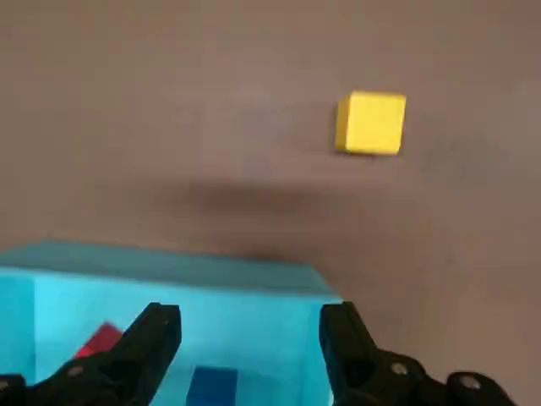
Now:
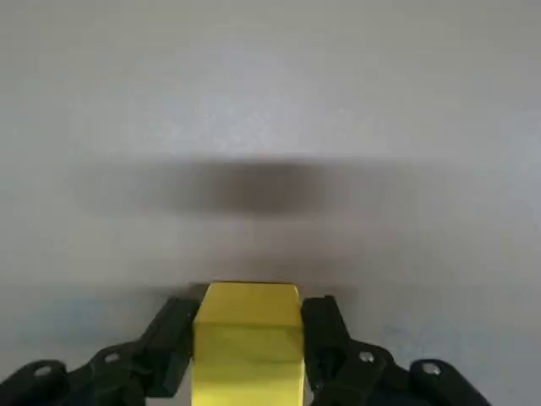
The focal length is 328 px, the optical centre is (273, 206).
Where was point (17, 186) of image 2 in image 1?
[238, 34]
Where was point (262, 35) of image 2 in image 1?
out of view
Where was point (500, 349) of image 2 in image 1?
[496, 153]
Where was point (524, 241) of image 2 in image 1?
[515, 87]
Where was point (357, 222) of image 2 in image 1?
[423, 69]
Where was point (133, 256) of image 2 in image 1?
[298, 81]
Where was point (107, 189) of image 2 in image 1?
[288, 39]
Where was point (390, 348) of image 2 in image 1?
[435, 148]
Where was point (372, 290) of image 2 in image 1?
[428, 111]
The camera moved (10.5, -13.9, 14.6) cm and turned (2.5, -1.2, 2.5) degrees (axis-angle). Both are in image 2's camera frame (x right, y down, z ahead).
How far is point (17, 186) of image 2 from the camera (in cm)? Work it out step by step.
Match in image 1: (238, 34)
Lens distortion: small
Without the rotation = (238, 34) rotated by (-2.5, 1.2, -2.5) degrees = (239, 54)
Parallax in x = 239 − 17 = 222 px
Pixels from centre = 239 − 273 = -34 px
Depth = (focal length × move right − pixels from centre × move ahead) / parallax = (328 × 10.5 − (-34) × 14.6) / 222 = (3444 − (-496.4)) / 222 = 3940.4 / 222 = 17.7 cm
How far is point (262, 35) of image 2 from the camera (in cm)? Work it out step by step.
Match in image 1: out of view, so can't triangulate
Depth by eye ≈ 16.9 cm
